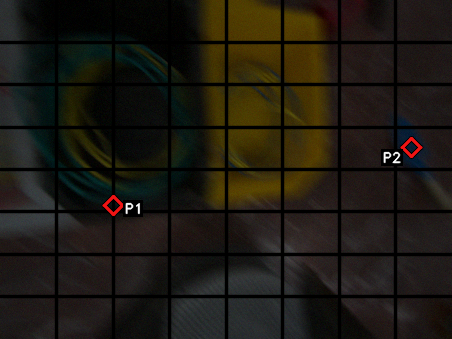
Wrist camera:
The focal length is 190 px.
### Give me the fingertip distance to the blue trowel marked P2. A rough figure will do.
16 inches

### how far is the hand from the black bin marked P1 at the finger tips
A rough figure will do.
6 inches

